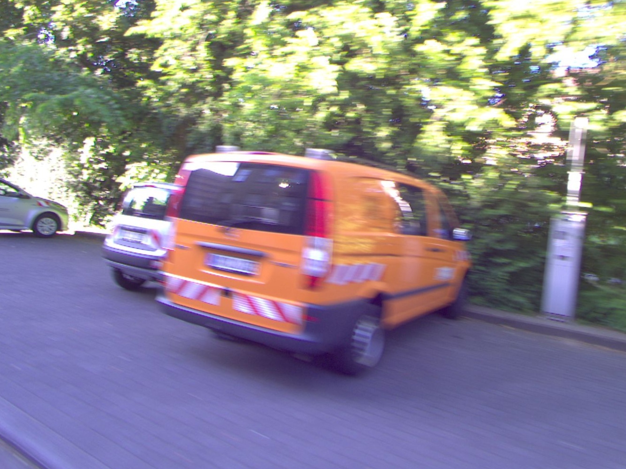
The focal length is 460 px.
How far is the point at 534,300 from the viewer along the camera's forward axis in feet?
26.0

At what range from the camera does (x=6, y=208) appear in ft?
38.4

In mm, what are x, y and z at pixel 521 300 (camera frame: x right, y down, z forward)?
(3394, 1033, 7282)

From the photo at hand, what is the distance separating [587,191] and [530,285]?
2698mm

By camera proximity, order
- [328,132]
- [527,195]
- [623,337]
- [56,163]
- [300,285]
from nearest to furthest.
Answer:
[300,285], [623,337], [527,195], [328,132], [56,163]

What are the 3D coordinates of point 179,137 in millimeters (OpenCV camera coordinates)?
(-3503, -2464, 12668)

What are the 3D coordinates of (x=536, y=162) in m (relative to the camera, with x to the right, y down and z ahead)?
(4.20, -1.30, 8.37)

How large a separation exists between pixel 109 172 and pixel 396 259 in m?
12.7

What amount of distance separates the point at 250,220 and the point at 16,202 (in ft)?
32.9

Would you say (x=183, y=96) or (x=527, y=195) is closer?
(x=527, y=195)

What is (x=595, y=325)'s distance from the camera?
276 inches

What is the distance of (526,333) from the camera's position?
649cm

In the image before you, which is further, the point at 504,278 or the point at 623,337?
the point at 504,278

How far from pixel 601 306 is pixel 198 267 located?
6362 millimetres

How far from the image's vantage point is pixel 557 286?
710 cm

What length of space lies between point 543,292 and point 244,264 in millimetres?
6869

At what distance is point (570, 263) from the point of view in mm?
6998

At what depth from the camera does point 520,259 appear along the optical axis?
777 centimetres

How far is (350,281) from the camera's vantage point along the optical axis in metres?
3.90

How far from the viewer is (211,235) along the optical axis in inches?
162

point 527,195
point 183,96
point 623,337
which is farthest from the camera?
point 183,96

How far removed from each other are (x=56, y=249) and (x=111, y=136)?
8.81 feet

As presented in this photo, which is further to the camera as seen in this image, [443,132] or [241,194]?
[443,132]
